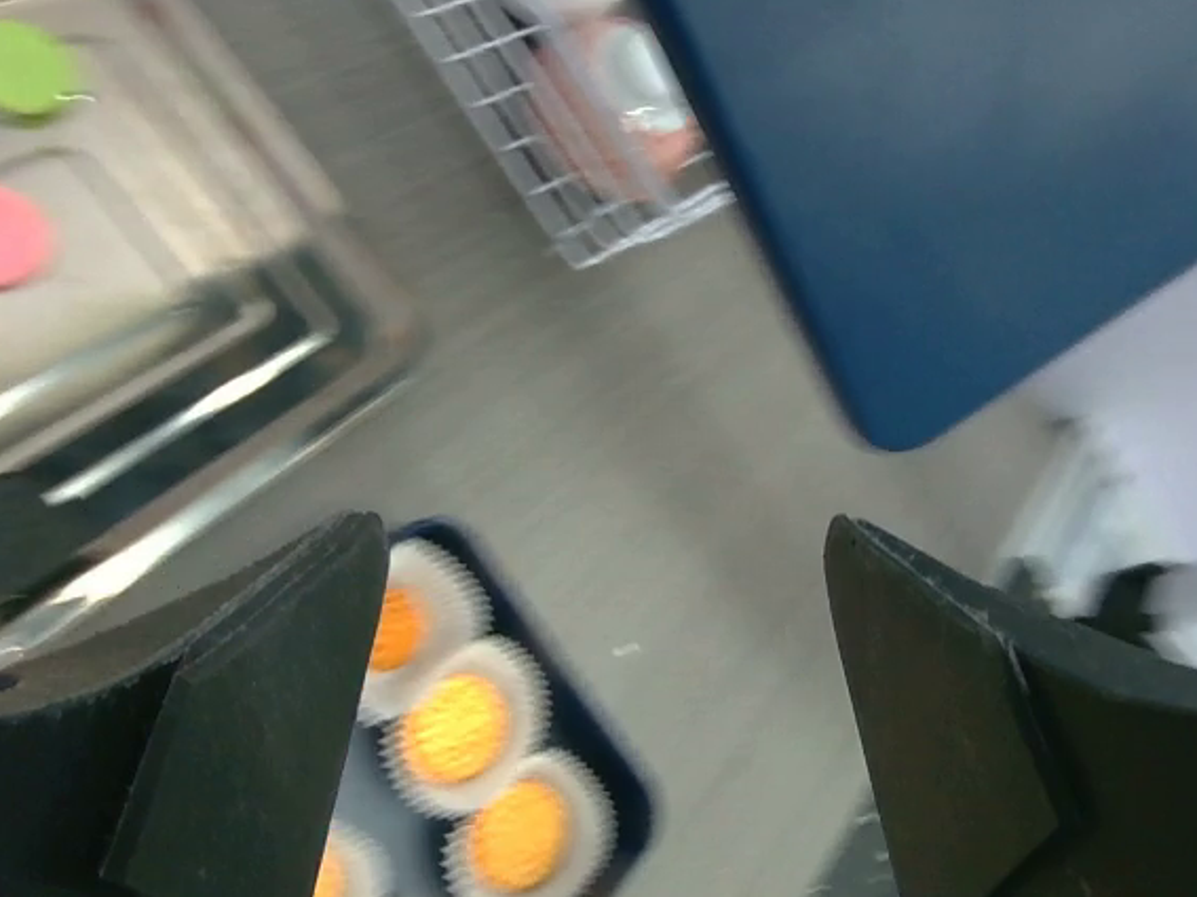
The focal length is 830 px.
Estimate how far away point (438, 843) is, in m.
0.365
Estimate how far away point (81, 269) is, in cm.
35.6
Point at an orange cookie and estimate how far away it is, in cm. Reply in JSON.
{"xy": [518, 832], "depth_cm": 38.5}
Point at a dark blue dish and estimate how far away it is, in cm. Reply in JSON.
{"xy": [372, 809], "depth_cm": 35.7}
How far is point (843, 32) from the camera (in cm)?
16.7
